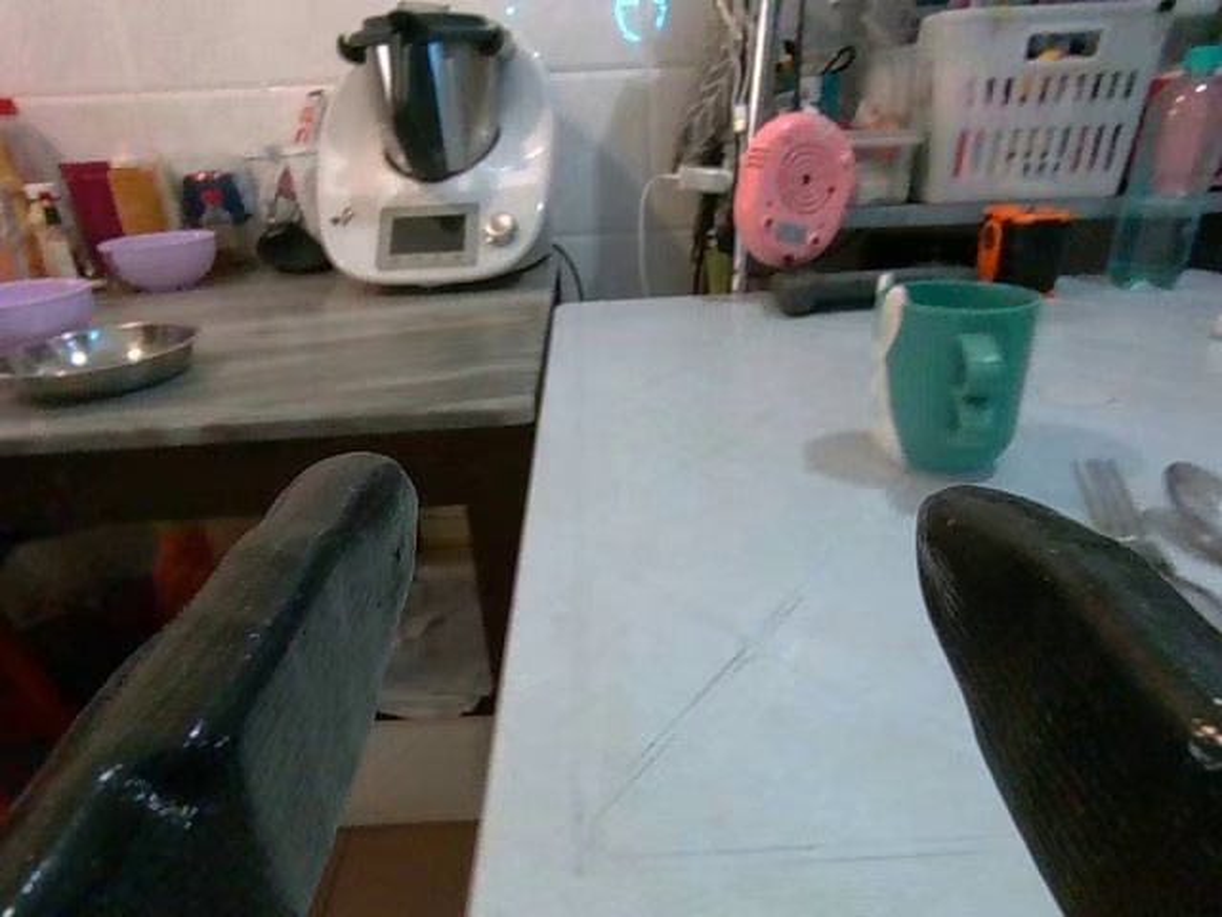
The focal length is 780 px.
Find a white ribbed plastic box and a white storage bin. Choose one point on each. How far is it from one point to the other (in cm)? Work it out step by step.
White ribbed plastic box: at (1037, 86), depth ≈ 80.6 cm
White storage bin: at (884, 153), depth ≈ 85.5 cm
Difference in the image plane ≈ 15.2 cm
Depth difference = 85.5 - 80.6 = 4.9 cm
Straight-line distance = sqrt(difference in the image plane^2 + depth difference^2) = sqrt(15.2^2 + 4.9^2) = 16.0 cm
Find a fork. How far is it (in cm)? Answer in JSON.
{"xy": [1114, 511], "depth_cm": 35.8}
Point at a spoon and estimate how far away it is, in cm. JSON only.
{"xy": [1194, 488], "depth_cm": 35.4}
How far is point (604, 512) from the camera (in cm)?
40.9
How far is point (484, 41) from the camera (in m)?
0.897
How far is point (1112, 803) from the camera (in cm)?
6.5
